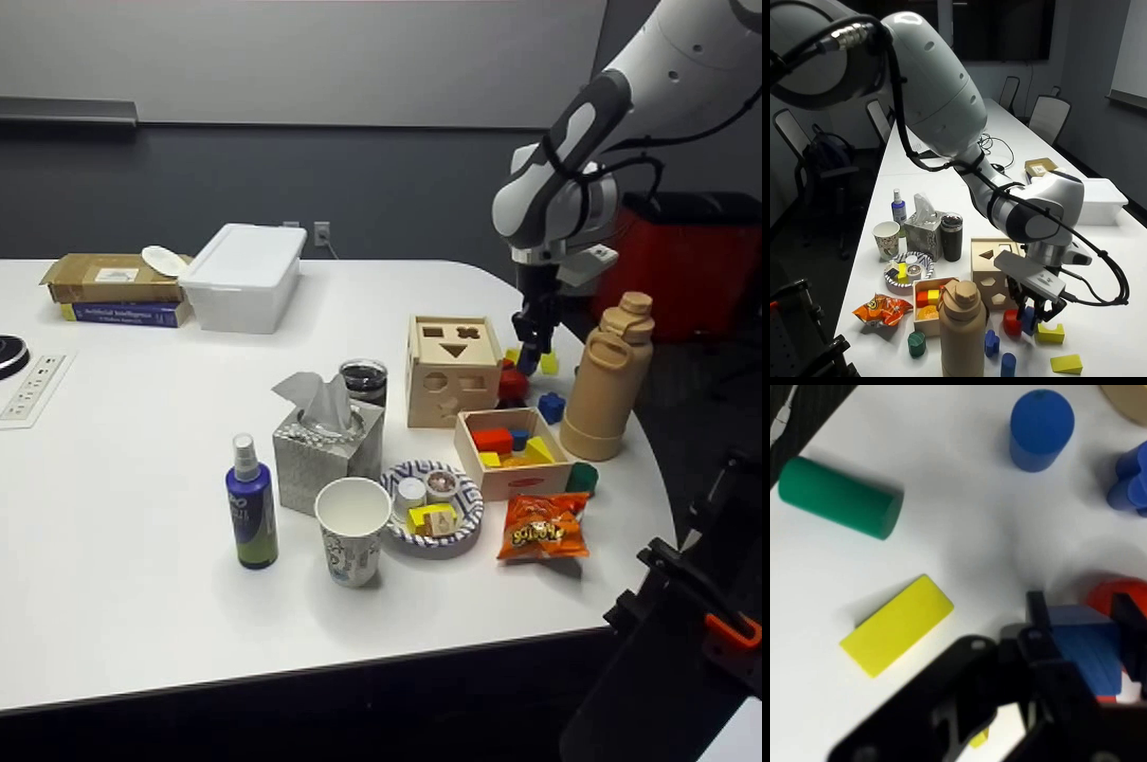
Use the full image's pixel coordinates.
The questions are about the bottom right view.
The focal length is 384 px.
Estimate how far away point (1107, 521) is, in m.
0.241
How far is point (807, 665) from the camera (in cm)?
25.2
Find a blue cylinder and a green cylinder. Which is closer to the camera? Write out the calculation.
Blue cylinder: at (1041, 429), depth ~ 17.4 cm
Green cylinder: at (838, 497), depth ~ 21.8 cm
Depths: 17.4 < 21.8
Closer to the camera: blue cylinder
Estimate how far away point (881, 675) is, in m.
0.253
